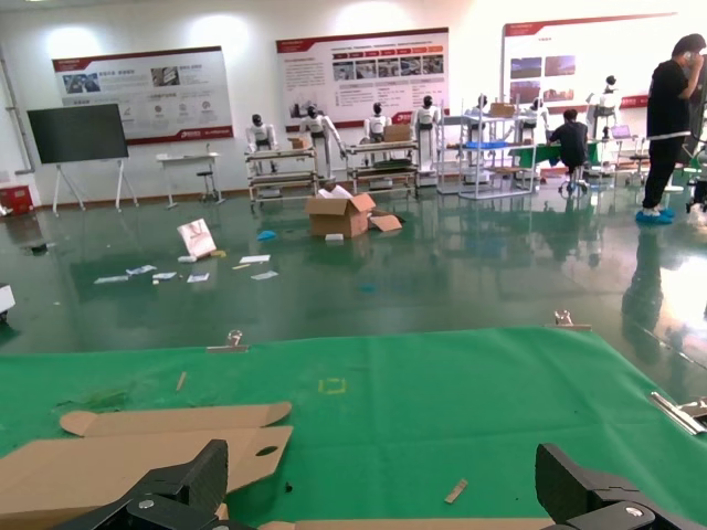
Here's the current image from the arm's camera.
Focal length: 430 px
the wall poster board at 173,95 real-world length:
2.475 m
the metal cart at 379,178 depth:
6.926 m
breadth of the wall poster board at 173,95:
1.297 m
